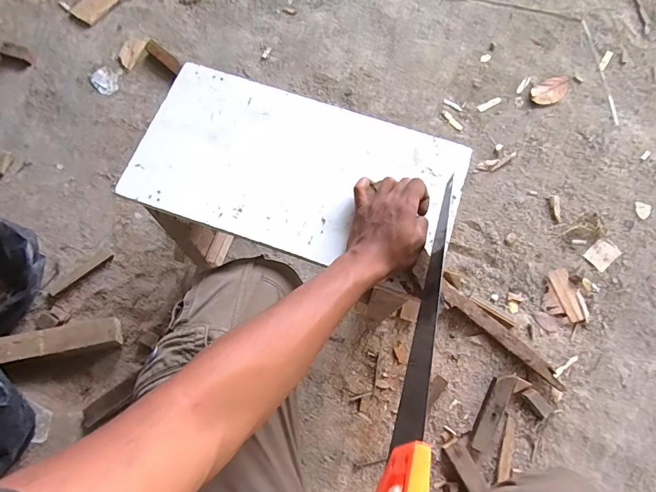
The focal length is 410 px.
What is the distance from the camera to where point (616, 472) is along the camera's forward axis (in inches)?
25.98

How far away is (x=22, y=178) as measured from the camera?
0.775m

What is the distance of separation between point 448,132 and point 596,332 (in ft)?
1.578

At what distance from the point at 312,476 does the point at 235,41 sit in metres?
0.889

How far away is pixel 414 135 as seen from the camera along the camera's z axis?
558 mm

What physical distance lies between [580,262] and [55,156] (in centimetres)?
103.7

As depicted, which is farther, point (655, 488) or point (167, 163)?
point (655, 488)

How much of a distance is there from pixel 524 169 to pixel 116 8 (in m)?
0.965

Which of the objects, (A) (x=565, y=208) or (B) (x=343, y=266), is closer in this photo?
(B) (x=343, y=266)

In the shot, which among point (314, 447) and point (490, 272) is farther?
point (490, 272)

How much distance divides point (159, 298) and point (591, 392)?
78.2 cm

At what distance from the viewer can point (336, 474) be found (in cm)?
65.1

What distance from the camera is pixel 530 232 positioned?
79.2cm

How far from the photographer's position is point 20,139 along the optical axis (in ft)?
2.624

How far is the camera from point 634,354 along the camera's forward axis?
2.408 feet

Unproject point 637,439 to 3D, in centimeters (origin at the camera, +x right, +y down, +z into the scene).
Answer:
(51.7, 32.3, 68.0)

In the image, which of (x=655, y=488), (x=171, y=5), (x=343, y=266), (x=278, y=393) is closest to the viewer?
(x=278, y=393)

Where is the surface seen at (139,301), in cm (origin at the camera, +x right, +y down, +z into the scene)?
(-33.7, 10.0, 72.7)

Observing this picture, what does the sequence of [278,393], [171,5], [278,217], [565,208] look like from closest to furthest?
[278,393] → [278,217] → [565,208] → [171,5]

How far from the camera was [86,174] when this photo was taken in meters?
0.790

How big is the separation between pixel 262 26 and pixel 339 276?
77.2cm

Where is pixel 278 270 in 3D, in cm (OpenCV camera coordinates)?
(-6.3, 3.1, 52.3)

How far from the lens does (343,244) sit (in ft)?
1.662
